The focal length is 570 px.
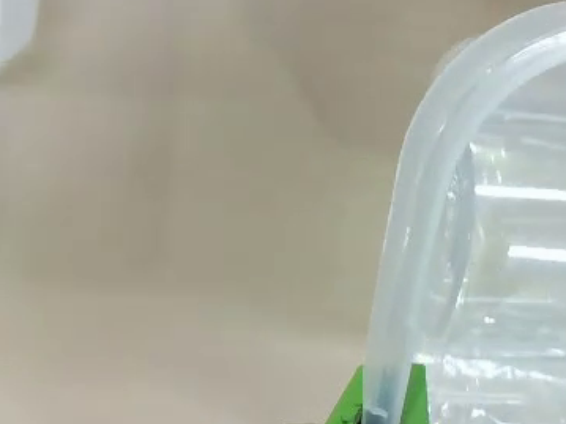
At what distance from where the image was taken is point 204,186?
0.32 m

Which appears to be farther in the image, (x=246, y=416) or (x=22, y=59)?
(x=246, y=416)

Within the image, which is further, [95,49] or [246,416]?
[246,416]

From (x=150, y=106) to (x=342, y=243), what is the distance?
13.7cm

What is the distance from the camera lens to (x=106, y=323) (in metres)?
0.36

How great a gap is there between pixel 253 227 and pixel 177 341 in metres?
0.10

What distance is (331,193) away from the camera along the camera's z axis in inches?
12.82

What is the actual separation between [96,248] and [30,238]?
4.4 centimetres

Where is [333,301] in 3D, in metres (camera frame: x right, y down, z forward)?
(0.031, 0.056, 0.354)

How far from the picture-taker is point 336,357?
37.1 cm

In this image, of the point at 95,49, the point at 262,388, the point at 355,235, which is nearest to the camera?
the point at 95,49

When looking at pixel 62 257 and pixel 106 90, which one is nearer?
pixel 106 90

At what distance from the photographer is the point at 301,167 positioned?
31.9cm

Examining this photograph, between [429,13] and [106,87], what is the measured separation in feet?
0.58

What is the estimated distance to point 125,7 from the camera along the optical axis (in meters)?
0.28

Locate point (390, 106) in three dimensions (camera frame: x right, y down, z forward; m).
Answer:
(0.058, -0.058, 0.306)

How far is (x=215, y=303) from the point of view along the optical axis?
0.35 m

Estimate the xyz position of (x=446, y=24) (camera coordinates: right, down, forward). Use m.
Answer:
(0.086, -0.102, 0.288)

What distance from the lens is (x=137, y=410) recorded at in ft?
1.27

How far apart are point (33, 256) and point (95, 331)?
0.07 m

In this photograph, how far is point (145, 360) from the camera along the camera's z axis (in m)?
0.37

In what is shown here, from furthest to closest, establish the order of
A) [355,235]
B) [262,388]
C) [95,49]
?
[262,388] > [355,235] > [95,49]

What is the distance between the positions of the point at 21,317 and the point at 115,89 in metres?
0.17
